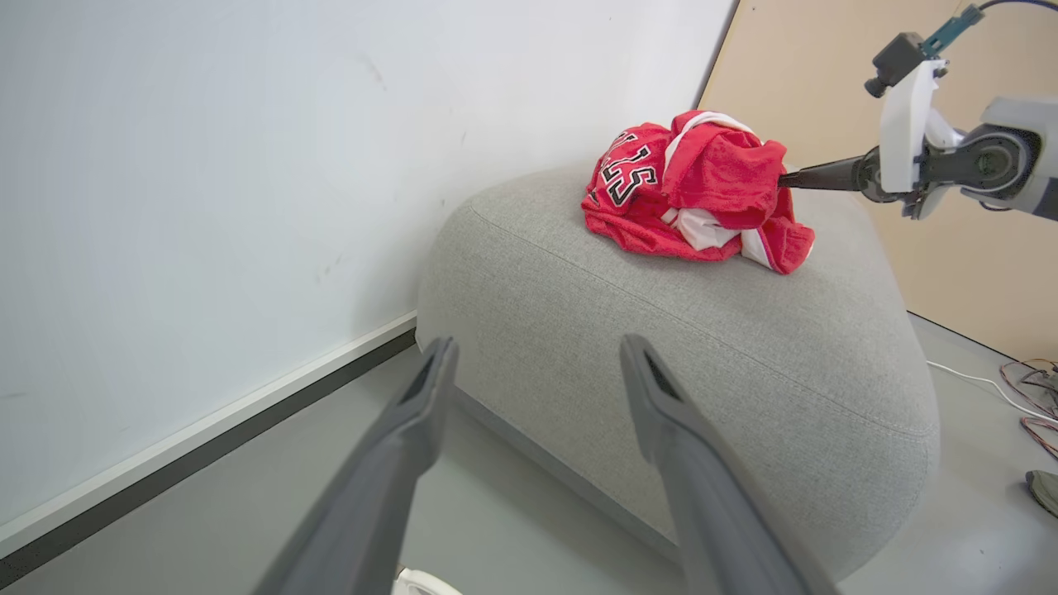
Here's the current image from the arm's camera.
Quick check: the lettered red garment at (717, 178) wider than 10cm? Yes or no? yes
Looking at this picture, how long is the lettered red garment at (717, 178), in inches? close to 8.0in
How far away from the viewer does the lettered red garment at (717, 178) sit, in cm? Looks like 38.1cm.
